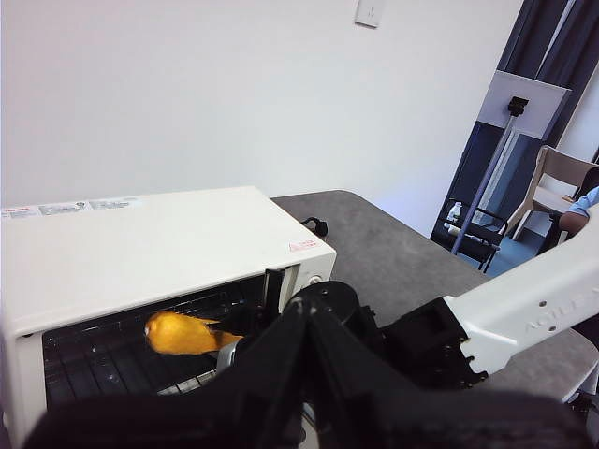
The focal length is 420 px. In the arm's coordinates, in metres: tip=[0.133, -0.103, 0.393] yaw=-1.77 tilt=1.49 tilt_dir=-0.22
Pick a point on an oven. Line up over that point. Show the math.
Oven: pixel (140, 234)
Spot straight below the gripper: below the image
Gap right in the image ≈ -0.156 m
Gap up in the image ≈ 0.336 m
Image right, in the arm's axes = (cos(yaw), sin(yaw)) = (cos(-1.77), sin(-1.77)) = (-0.198, -0.980)
Image up, in the arm's axes = (-sin(yaw), cos(yaw)) = (0.980, -0.198)
Move = gap right · image right + gap up · image up = -0.156 · (-0.198, -0.980) + 0.336 · (0.980, -0.198) = (0.360, 0.086) m
Target = tip + move = (0.133, -0.103) + (0.360, 0.086) = (0.493, -0.017) m
Distance to move = √(0.360² + 0.086²) = 0.370 m
Lined up before moving (within 0.02 m)? 0.370 ≥ 0.02, so no
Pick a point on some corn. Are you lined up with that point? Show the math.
Corn: pixel (182, 332)
Spot straight below the gripper: below the image
Gap right in the image ≈ -0.077 m
Gap up in the image ≈ 0.233 m
Image right, in the arm's axes = (cos(yaw), sin(yaw)) = (cos(-1.77), sin(-1.77)) = (-0.198, -0.980)
Image up, in the arm's axes = (-sin(yaw), cos(yaw)) = (0.980, -0.198)
Move = gap right · image right + gap up · image up = -0.077 · (-0.198, -0.980) + 0.233 · (0.980, -0.198) = (0.244, 0.029) m
Target = tip + move = (0.133, -0.103) + (0.244, 0.029) = (0.377, -0.074) m
Distance to move = √(0.244² + 0.029²) = 0.246 m
Lined up (within 0.02 m)? 0.246 ≥ 0.02, so no
